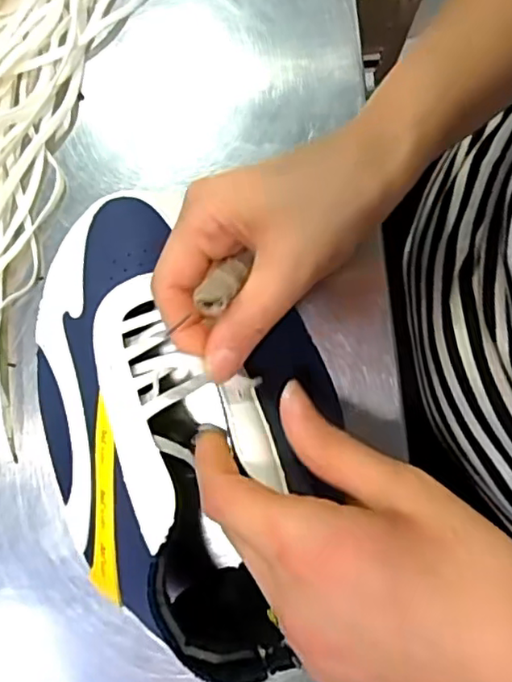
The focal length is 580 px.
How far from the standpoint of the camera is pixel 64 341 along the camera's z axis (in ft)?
0.99

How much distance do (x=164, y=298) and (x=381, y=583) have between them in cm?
12.4

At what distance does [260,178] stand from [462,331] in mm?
186

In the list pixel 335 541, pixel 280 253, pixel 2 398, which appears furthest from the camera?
pixel 2 398

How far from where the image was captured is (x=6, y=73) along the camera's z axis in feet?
1.04

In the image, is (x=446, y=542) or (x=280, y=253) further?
(x=280, y=253)

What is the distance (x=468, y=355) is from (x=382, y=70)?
0.912 ft

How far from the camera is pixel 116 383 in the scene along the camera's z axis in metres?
0.27

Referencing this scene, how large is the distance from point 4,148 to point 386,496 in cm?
27.1

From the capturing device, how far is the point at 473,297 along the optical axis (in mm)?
367

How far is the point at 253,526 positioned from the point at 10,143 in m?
0.25

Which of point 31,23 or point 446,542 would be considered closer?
point 446,542

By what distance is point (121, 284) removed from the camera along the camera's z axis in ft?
0.94

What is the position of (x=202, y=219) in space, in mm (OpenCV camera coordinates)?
(-22, -50, 233)

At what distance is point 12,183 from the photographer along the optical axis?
0.33 metres

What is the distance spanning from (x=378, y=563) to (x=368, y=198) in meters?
0.13

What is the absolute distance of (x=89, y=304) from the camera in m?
0.29

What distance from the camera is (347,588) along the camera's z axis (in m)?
0.20

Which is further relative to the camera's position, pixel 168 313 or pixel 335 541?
pixel 168 313

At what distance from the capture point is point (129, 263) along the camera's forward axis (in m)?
0.29

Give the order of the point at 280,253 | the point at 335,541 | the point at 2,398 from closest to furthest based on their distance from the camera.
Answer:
1. the point at 335,541
2. the point at 280,253
3. the point at 2,398

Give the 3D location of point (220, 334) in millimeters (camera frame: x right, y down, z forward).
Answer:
(-15, -4, 243)

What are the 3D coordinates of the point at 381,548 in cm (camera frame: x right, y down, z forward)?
(3.8, 6.2, 20.5)
